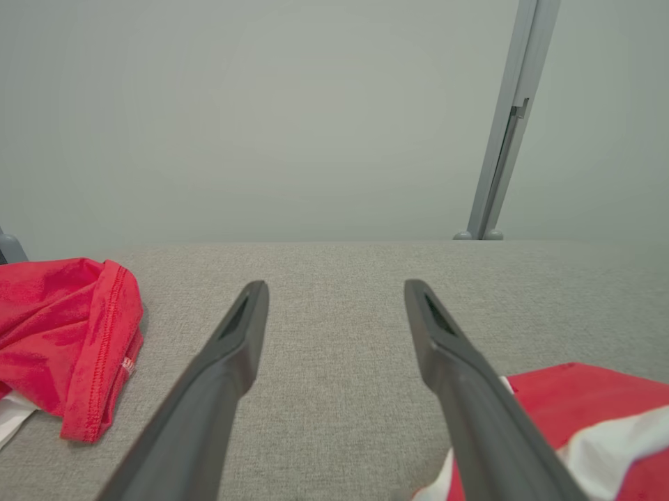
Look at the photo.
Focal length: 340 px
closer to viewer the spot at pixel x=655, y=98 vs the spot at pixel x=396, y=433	spot at pixel x=396, y=433
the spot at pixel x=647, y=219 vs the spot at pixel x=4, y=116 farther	spot at pixel x=647, y=219
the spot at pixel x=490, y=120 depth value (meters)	0.619
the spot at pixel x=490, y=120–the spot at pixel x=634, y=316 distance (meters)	0.451
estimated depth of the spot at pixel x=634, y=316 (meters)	0.277
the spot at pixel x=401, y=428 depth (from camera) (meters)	0.192
